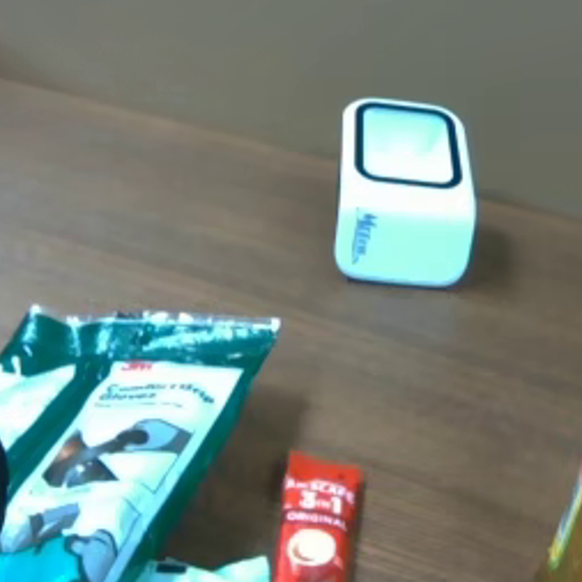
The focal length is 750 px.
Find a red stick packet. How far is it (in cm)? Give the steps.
Pixel: (318, 493)
Endpoints: (282, 531), (351, 539)
Apparent size = sqrt((351 - 282)**2 + (539 - 531)**2) = 69 px
True size ~ 2.7 cm
Depth = focal length * true size / apparent size = 750 * 2.7 / 69 = 29.3 cm
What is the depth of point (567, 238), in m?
0.595
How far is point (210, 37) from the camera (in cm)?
67.0
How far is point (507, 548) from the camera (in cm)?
31.4
